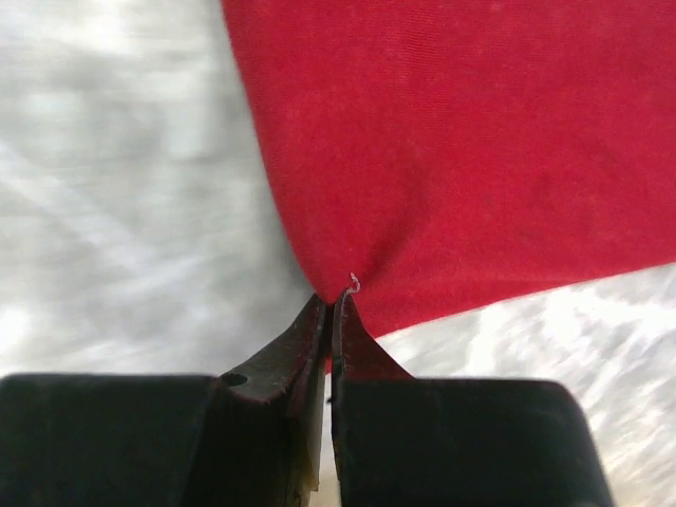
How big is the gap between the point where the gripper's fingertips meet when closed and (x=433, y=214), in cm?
4.8

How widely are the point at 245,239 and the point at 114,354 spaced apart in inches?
2.63

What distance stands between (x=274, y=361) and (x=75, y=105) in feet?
0.321

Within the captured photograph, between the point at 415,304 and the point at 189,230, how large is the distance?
0.088 m

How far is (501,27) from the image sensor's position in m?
0.131

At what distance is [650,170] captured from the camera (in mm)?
162

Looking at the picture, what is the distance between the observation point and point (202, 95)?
126 millimetres

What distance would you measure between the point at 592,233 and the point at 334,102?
117 millimetres

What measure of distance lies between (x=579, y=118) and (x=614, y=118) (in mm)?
15

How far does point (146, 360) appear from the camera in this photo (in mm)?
157

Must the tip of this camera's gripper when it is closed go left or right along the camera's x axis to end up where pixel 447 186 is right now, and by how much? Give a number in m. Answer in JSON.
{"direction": "right", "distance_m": 0.041}

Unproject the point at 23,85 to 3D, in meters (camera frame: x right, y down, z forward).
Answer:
(-0.091, -0.047, 0.116)

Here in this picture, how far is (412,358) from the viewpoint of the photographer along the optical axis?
18.3 cm

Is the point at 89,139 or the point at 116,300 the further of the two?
the point at 116,300

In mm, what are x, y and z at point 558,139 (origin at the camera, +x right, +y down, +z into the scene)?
(77, -40, 150)

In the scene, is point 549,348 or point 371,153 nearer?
point 371,153

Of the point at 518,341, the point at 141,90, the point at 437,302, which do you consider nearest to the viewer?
the point at 141,90

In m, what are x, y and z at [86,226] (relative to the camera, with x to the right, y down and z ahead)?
(-0.084, -0.008, 0.134)

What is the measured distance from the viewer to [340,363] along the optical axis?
8.5 cm

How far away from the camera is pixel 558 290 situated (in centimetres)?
18.5

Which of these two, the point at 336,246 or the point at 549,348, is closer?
the point at 336,246

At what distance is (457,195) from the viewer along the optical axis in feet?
0.491

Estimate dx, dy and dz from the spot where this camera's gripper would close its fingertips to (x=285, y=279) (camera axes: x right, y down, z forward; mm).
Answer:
(-17, -8, 6)

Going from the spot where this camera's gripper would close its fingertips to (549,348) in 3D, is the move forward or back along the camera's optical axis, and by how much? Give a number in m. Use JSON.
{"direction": "forward", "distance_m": 0.048}

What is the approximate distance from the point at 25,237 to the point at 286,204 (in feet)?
0.274

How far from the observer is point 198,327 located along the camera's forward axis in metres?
0.156

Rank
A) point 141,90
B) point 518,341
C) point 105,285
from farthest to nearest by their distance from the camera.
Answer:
point 518,341 > point 105,285 > point 141,90
